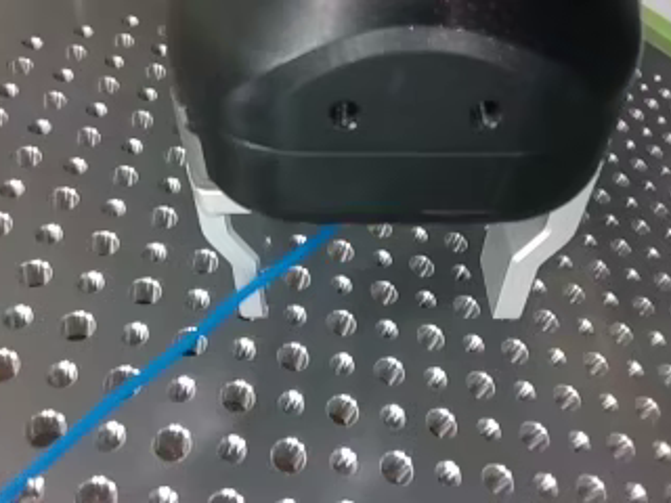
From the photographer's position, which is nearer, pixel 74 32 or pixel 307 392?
pixel 307 392

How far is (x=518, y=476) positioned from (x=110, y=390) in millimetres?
109

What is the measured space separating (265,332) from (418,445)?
0.052 metres

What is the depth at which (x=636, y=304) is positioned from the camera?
0.766ft

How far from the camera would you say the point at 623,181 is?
11.10 inches

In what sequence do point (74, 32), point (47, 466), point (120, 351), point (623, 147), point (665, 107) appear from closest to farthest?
point (47, 466) < point (120, 351) < point (74, 32) < point (623, 147) < point (665, 107)

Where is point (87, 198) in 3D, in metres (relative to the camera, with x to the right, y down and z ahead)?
(-0.074, -0.016, 0.191)

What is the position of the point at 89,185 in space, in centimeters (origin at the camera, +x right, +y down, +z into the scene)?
(-7.5, -2.0, 19.4)

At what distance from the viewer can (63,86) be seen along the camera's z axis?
0.718 ft

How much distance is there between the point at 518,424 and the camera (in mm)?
181

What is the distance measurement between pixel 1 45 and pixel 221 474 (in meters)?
0.171

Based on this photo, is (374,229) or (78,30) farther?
(78,30)

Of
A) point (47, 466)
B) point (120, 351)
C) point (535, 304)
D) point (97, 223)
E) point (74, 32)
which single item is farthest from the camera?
point (74, 32)

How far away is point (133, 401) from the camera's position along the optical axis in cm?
15.4

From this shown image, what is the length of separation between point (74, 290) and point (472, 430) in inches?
4.52

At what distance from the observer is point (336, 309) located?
0.190 m

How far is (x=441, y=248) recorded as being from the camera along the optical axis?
220 mm

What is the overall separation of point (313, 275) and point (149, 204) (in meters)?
0.055

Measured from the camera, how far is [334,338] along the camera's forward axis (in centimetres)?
18.3

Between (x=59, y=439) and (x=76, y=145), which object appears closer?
(x=59, y=439)

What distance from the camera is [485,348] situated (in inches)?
7.71

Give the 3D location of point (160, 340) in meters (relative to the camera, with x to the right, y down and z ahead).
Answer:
(-0.046, 0.023, 0.167)

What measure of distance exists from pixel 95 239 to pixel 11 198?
27 millimetres
